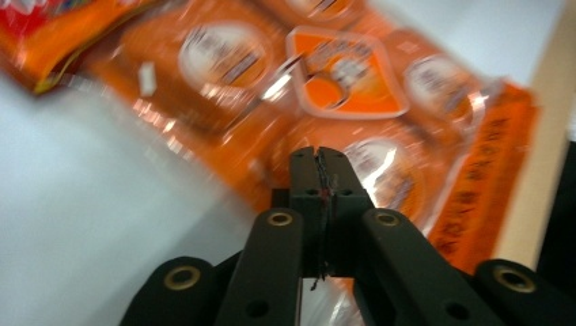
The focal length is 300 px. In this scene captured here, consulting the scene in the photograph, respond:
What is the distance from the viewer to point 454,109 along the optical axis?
0.147 metres

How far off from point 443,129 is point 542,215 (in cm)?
11.4

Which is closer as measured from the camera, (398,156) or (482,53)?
(398,156)

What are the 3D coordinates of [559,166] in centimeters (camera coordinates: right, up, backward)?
(19.0, -0.2, -20.5)

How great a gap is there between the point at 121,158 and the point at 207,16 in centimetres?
7.0

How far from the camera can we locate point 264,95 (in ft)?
0.393

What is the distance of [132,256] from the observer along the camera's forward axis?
105 millimetres

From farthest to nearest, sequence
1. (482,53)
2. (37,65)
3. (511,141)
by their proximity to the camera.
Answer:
(482,53), (511,141), (37,65)

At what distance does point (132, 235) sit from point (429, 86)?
0.489 feet

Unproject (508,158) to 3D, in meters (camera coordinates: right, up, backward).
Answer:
(0.109, 0.003, -0.144)

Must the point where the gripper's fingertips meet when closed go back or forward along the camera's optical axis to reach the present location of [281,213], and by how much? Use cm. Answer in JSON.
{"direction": "back", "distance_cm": 3.9}

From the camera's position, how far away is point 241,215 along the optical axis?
0.397 ft

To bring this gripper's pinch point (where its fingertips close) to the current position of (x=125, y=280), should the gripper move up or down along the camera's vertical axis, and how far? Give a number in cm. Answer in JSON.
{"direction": "down", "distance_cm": 3.3}

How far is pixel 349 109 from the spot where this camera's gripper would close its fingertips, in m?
0.038

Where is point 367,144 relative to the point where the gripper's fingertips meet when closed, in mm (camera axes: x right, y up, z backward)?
(24, 15, -12)

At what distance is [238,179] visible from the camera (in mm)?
118

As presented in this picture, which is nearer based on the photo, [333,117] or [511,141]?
[333,117]

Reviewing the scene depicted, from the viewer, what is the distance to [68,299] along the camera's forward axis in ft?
0.314

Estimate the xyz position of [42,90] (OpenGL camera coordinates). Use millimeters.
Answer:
(-95, 28, -113)

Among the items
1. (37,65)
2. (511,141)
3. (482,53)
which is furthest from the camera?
(482,53)

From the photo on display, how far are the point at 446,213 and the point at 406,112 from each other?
5.1cm

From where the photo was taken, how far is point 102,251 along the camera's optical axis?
103 millimetres

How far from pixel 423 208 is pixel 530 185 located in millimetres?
125

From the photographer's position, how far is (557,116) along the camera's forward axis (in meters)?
0.228

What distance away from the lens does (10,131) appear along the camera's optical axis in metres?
0.110

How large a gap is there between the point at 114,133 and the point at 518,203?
233mm
